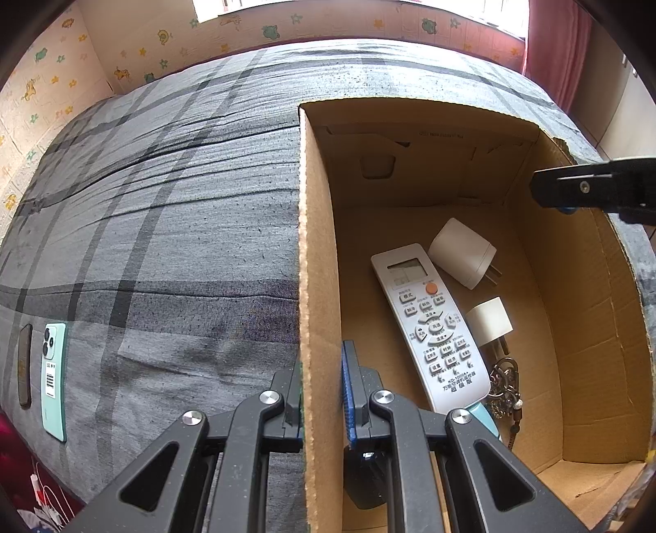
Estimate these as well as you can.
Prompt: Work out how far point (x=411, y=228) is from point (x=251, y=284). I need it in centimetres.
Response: Estimated: 15.0 cm.

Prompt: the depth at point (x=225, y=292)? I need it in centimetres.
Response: 20.8 cm.

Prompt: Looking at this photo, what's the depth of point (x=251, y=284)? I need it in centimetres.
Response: It's 20.9 cm away.

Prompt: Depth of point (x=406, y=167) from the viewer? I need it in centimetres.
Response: About 19.2 cm.

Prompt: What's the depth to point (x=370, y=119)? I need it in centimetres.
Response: 15.3 cm from the camera.

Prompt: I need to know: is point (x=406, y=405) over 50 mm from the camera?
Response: Yes.

